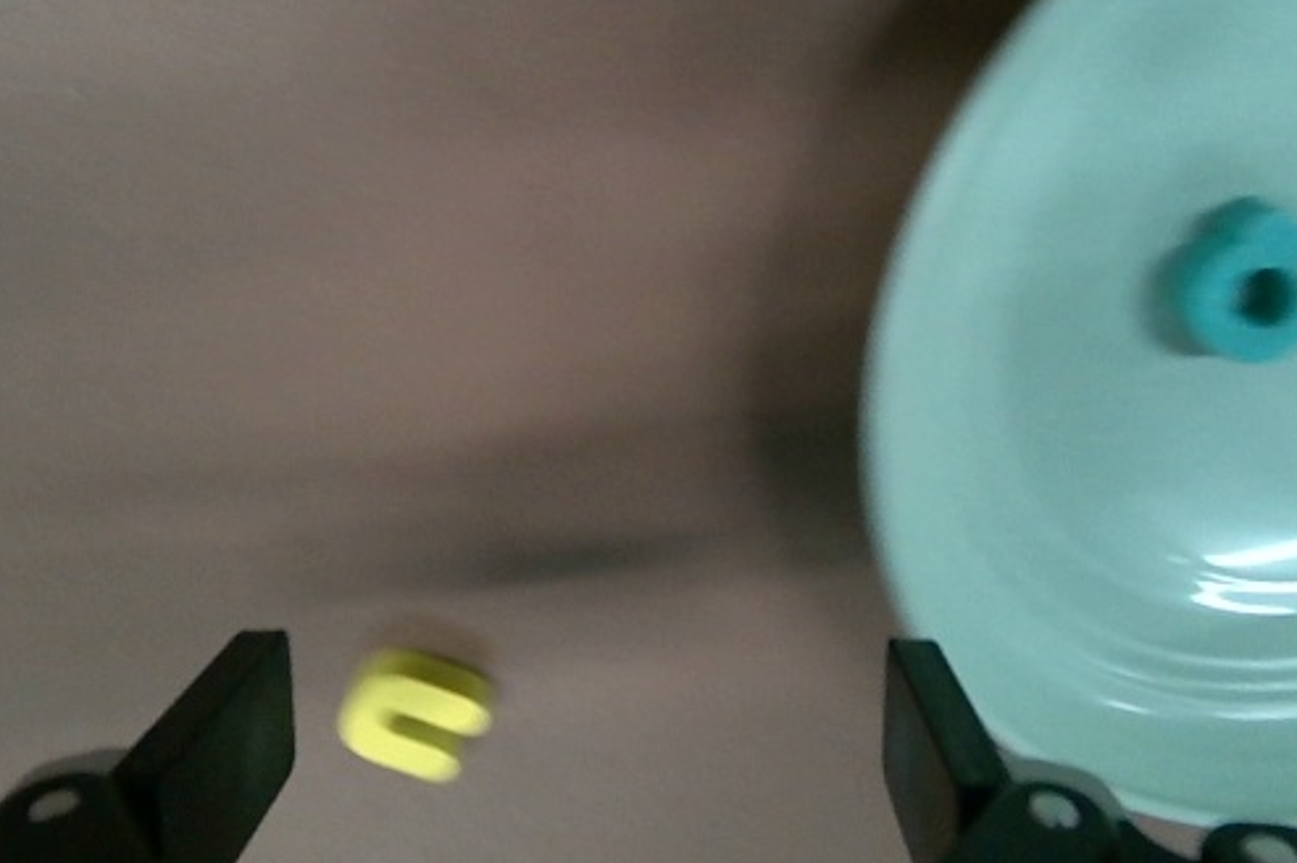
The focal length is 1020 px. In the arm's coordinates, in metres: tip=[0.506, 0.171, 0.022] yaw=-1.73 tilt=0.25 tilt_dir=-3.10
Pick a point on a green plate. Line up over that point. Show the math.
Green plate: at (1077, 522)
Spot straight below the gripper: (597, 554)
Offset right in the picture ≈ 0.088 m
Offset up in the picture ≈ 0.007 m
Picture right, in the arm's axes = (cos(yaw), sin(yaw)) = (cos(-1.73), sin(-1.73)) = (-0.159, -0.987)
Picture up, in the arm's axes = (-sin(yaw), cos(yaw)) = (0.987, -0.159)
Move = offset right * picture right + offset up * picture up = 0.088 * (-0.159, -0.987) + 0.007 * (0.987, -0.159) = (-0.007, -0.088) m
Target = tip + move = (0.506, 0.171) + (-0.007, -0.088) = (0.499, 0.083) m
Distance to move = sqrt((-0.007)^2 + (-0.088)^2) = 0.088 m
Lined up before moving (within 0.02 m)? 0.088 >= 0.02, so no
